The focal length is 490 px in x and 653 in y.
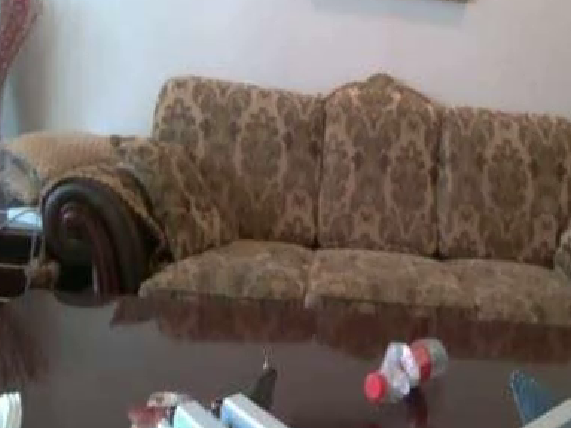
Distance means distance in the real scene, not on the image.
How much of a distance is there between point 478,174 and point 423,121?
1.025ft

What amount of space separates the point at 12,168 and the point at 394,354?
1905mm

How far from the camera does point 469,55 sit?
2.381 metres

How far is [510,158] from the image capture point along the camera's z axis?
2.067m

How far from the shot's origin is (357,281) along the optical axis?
1.607 metres

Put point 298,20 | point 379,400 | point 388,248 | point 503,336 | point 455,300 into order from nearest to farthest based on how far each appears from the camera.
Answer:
point 379,400 < point 503,336 < point 455,300 < point 388,248 < point 298,20

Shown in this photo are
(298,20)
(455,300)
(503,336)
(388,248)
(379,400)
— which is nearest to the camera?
(379,400)

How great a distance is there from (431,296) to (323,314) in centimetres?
54.5

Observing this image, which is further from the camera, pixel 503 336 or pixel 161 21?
pixel 161 21

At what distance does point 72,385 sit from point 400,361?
1.749 ft

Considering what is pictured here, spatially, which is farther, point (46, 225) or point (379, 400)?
point (46, 225)

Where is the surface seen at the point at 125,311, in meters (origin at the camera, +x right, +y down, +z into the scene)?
(-0.351, 0.165, 1.156)

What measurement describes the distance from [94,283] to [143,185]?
11.68 inches

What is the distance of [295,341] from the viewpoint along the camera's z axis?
101.6 centimetres

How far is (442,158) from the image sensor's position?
2.142 m

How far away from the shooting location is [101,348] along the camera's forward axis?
3.185ft

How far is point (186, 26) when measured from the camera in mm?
2523

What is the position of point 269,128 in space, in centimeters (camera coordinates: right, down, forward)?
(-5.9, -28.5, 221.1)

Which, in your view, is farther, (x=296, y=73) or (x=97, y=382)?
(x=296, y=73)

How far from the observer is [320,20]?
2.456 m

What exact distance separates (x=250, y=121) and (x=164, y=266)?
705 mm

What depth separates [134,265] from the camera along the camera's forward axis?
1.701m

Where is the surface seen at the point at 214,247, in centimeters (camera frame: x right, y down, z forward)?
(-26.2, 9.9, 194.2)
